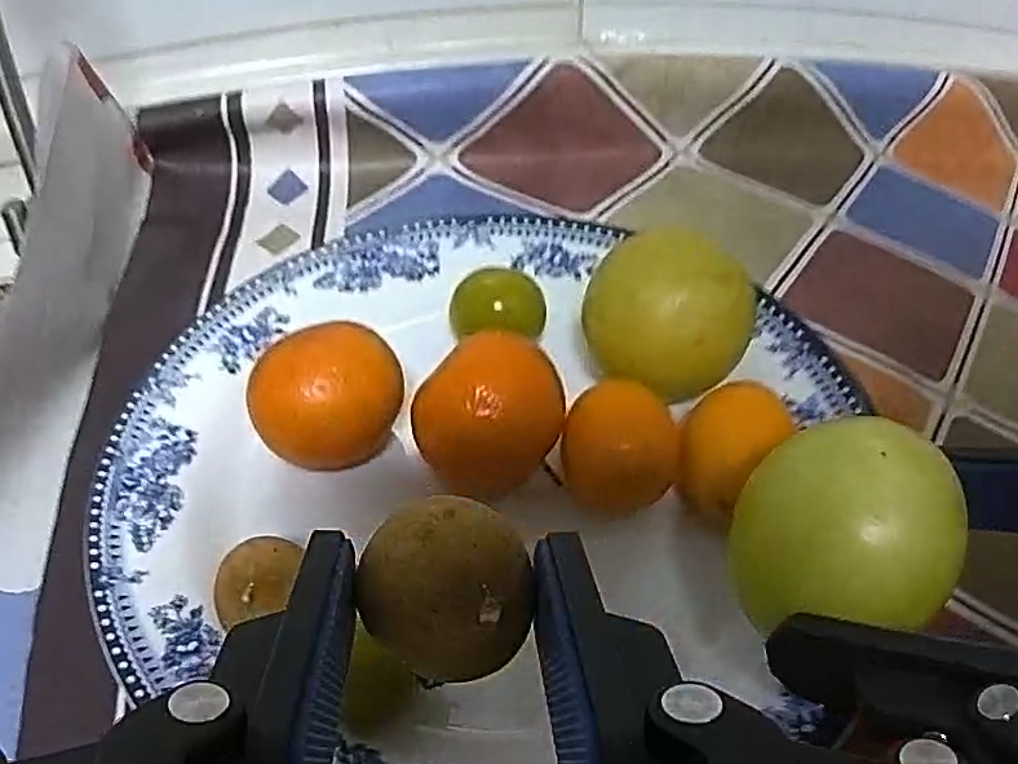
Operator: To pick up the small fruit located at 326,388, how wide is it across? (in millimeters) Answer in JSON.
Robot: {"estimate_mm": 42}
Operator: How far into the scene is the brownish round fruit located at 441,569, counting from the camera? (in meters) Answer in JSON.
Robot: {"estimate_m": 0.11}
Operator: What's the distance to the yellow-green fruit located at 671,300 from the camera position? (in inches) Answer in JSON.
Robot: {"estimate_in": 8}
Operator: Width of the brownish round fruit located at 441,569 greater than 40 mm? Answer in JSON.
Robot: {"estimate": false}
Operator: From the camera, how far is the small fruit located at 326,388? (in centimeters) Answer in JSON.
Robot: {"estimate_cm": 20}
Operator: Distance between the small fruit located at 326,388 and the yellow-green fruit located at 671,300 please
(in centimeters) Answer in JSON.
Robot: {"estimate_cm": 9}
